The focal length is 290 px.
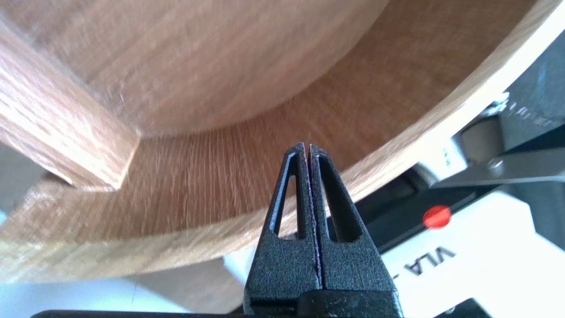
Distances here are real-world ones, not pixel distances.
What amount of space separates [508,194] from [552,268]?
0.173 ft

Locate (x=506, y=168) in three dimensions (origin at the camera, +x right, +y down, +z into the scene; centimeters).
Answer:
(17.2, 0.4, 21.7)

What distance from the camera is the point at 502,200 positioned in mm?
204

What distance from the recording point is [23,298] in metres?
0.643

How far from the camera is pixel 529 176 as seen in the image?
0.198 metres

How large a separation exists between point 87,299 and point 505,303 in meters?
0.935

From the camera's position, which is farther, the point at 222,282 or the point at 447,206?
the point at 222,282

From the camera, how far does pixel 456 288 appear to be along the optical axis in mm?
182

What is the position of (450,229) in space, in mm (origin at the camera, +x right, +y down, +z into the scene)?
(124, 49, 209)

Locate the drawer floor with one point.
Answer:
(198, 185)

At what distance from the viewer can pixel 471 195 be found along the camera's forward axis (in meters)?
0.217

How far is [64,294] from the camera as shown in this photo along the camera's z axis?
0.722m

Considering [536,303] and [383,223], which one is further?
[383,223]

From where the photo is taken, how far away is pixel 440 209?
0.730 ft

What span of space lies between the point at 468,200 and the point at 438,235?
3.7 cm

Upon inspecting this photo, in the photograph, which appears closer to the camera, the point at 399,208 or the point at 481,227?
the point at 481,227

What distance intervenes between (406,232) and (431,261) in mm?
29

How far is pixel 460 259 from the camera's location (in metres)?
0.192
